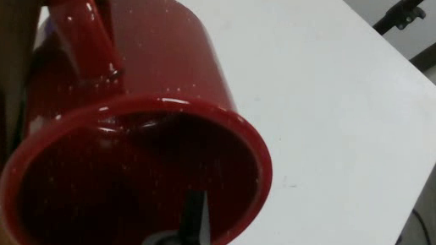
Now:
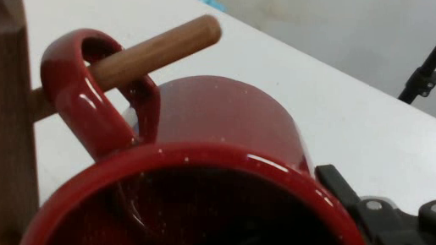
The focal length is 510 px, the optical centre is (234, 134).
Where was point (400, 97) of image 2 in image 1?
[376, 25]
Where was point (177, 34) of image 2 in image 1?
out of view
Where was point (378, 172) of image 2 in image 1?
[333, 95]
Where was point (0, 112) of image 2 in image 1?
out of view
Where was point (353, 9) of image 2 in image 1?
out of view
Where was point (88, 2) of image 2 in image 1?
out of view
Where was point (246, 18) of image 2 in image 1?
out of view
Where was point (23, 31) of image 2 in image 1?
out of view
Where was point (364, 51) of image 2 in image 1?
out of view
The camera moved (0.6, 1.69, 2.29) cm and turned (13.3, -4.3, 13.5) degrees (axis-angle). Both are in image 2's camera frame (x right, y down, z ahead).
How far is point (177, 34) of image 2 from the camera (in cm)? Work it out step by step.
Match in image 1: out of view, so can't triangulate
Depth by eye ~ 15.4 cm
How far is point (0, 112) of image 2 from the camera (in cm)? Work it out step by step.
Match in image 1: out of view, so can't triangulate
Depth by eye ~ 13.7 cm
